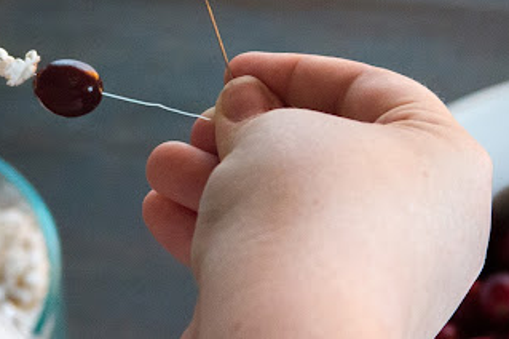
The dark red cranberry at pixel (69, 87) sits 0.40 m from the camera.
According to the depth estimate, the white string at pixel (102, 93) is 0.41 m from the camera.
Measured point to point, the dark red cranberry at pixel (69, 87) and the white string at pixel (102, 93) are 0.01 m apart.
